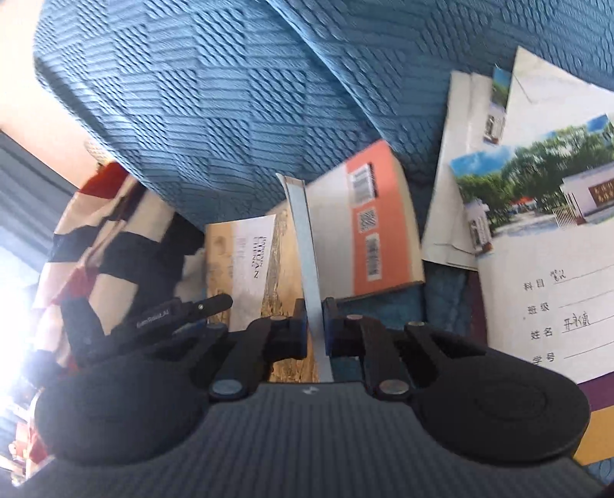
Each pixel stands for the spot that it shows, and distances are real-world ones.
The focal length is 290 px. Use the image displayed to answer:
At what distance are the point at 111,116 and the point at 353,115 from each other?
1.126 feet

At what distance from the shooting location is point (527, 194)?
0.537 ft

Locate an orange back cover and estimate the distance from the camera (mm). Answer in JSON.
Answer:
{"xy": [384, 230], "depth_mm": 236}

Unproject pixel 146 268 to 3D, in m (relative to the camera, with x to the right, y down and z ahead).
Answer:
(-0.272, 0.050, 0.409)

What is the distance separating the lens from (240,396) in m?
0.05

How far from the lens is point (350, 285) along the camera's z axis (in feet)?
0.80

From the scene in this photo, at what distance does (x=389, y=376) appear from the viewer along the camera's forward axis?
2.38 inches

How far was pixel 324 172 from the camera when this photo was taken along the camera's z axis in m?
0.33

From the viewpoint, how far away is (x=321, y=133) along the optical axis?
286 mm

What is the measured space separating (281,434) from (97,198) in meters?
0.70

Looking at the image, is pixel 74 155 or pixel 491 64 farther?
pixel 74 155

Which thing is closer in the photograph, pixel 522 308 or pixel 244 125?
pixel 522 308

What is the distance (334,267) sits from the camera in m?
0.27

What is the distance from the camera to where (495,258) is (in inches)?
6.55

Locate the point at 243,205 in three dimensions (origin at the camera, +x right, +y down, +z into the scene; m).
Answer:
(-0.103, -0.049, 0.419)

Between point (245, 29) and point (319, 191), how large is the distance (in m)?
0.19

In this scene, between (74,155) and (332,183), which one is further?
(74,155)

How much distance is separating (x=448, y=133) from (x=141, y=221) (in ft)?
1.58
